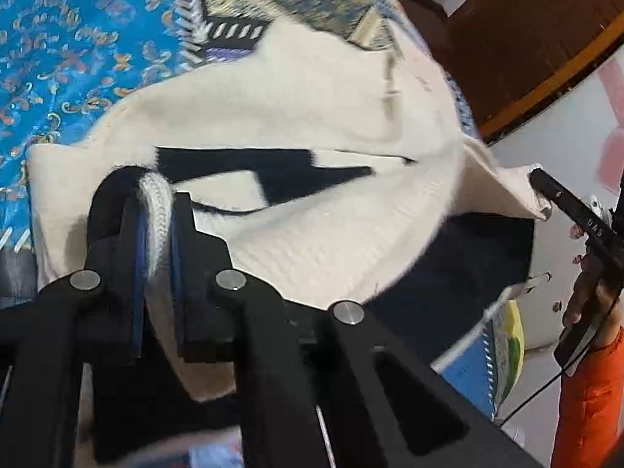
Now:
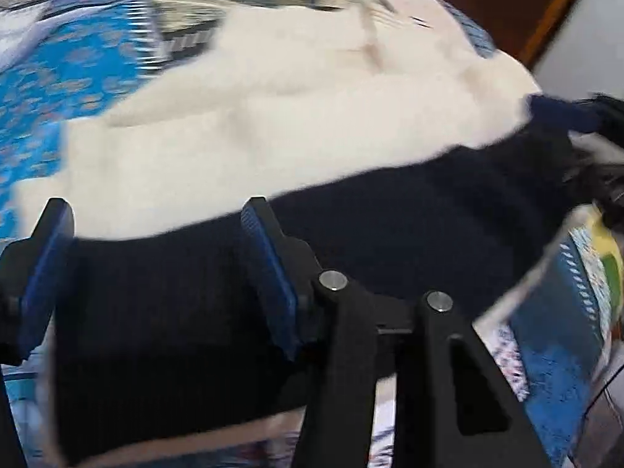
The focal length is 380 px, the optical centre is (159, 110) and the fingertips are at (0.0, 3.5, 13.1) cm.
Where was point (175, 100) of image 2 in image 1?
[218, 99]
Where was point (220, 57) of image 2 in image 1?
[263, 65]
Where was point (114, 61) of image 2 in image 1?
[153, 26]
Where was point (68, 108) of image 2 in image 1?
[95, 61]
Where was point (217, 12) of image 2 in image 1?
[260, 11]
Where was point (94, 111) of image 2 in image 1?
[127, 75]
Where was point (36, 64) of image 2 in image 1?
out of view
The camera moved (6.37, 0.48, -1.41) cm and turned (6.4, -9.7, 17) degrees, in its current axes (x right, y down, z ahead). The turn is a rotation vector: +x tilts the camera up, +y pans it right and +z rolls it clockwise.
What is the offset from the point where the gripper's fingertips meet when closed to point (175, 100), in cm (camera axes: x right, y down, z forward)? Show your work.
In image 1: (218, 99)
Lens distortion: small
With the camera's turn undone = (218, 99) rotated by (-6.4, 9.7, -17) degrees = (286, 114)
Shift in x = 286 - 175 = 111 px
Pixels from centre = 286 - 159 = 127 px
Depth = (focal length · move right - pixels from centre · move ahead) / shift = (380 · 6.37 - 127 · (-1.41)) / 111 = (2420.6 - (-179.07)) / 111 = 2599.67 / 111 = 23.4 cm
Right of the camera = (x - centre x) · depth / focal length = (175 - 159) · 23.4 / 380 = 1.0 cm
Down from the camera = (y - centre y) · depth / focal length = (100 - 110) · 23.4 / 380 = -0.6 cm
Offset = (right, down, depth) - fingertips = (1.0, -0.6, 23.4) - (0.0, 3.5, 13.1) = (1.0, -4.1, 10.3) cm
Between the fingers? no
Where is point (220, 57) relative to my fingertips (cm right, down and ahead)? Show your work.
In image 1: (263, 65)
Lens distortion: small
With the camera's turn undone = (263, 65) rotated by (-6.4, 9.7, -17) degrees = (321, 66)
Shift in x = 321 - 220 = 101 px
Pixels from centre = 321 - 159 = 162 px
Depth = (focal length · move right - pixels from centre · move ahead) / shift = (380 · 6.37 - 162 · (-1.41)) / 101 = (2420.6 - (-228.42)) / 101 = 2649.02 / 101 = 26.2 cm
Right of the camera = (x - centre x) · depth / focal length = (220 - 159) · 26.2 / 380 = 4.2 cm
Down from the camera = (y - centre y) · depth / focal length = (57 - 110) · 26.2 / 380 = -3.7 cm
Offset = (right, down, depth) - fingertips = (4.2, -3.7, 26.2) - (0.0, 3.5, 13.1) = (4.2, -7.2, 13.1) cm
Between the fingers? no
